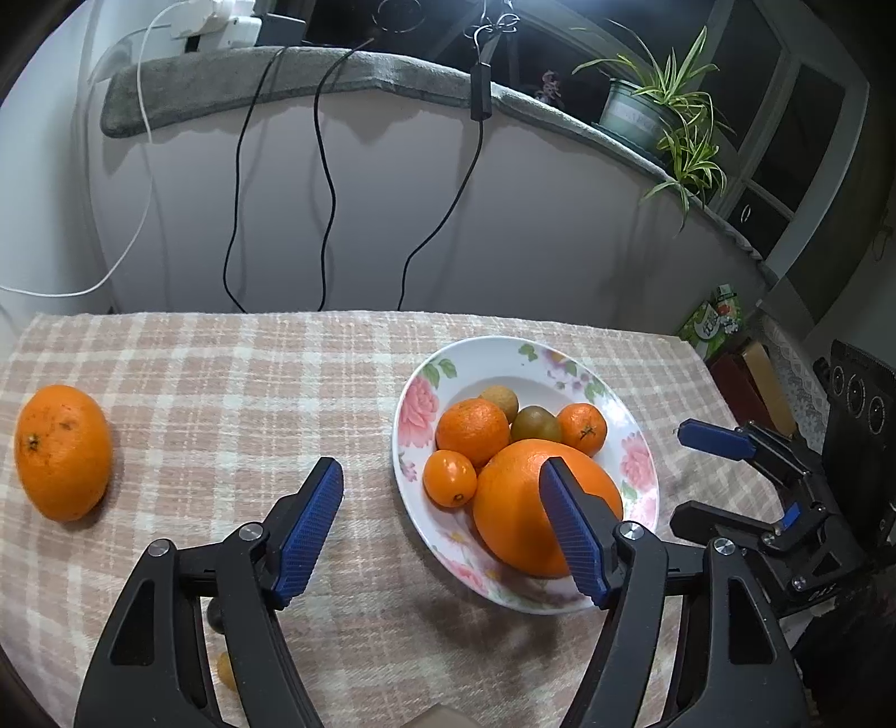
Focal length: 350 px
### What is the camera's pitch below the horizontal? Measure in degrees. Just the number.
45

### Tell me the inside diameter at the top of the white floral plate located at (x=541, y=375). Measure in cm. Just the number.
17

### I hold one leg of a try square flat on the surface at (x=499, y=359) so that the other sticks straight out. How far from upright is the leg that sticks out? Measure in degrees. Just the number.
32

